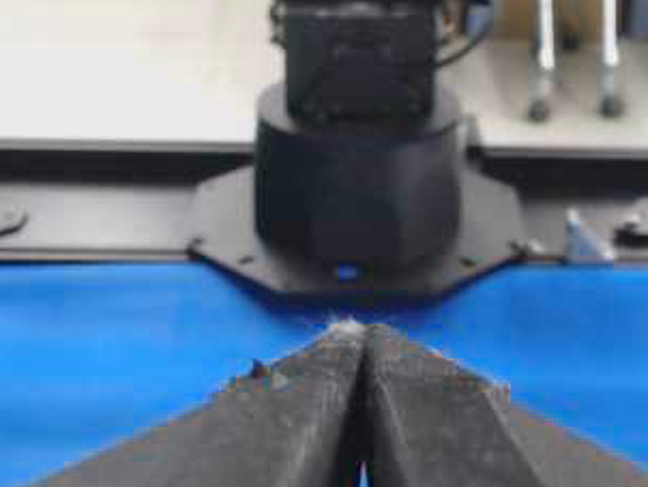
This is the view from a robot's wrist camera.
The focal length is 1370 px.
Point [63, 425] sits 0.682 meters from the camera.
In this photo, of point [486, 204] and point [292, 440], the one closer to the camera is point [292, 440].
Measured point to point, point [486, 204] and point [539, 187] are 0.077 meters apart.
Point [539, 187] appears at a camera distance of 0.947 meters.
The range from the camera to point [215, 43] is 3.695 meters.
